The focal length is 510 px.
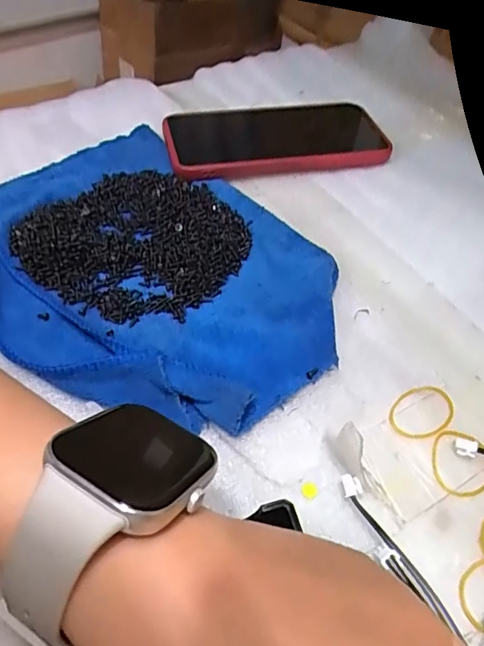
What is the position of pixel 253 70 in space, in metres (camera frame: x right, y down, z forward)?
(0.010, -0.217, 0.438)

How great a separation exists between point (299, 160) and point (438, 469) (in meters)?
0.23

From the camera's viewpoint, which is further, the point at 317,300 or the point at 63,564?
the point at 317,300

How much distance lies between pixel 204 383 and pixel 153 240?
10.8 cm

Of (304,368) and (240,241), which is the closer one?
(304,368)

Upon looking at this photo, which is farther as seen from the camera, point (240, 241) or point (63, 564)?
point (240, 241)

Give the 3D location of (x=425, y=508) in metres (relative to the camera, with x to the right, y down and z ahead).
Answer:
(0.079, 0.080, 0.219)

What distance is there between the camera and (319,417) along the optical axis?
0.792ft

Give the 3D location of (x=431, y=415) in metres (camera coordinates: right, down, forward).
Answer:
(0.091, 0.044, 0.245)

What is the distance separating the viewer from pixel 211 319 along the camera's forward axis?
0.892 feet

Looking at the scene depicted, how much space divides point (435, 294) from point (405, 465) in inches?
4.35

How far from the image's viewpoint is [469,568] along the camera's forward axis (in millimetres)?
202

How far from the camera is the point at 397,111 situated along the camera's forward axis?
45.4cm

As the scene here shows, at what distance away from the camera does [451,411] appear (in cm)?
24.7

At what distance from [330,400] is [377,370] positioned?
3.3 cm

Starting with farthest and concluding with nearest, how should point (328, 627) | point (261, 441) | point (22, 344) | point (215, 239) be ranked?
point (215, 239) > point (22, 344) > point (261, 441) > point (328, 627)

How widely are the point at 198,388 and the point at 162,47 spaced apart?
48.00 inches

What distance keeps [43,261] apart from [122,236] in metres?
0.05

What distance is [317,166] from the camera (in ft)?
1.19

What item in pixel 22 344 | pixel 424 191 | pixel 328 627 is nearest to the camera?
pixel 328 627

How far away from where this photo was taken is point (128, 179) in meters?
0.34

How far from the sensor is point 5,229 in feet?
1.00

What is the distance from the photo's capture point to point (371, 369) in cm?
25.9
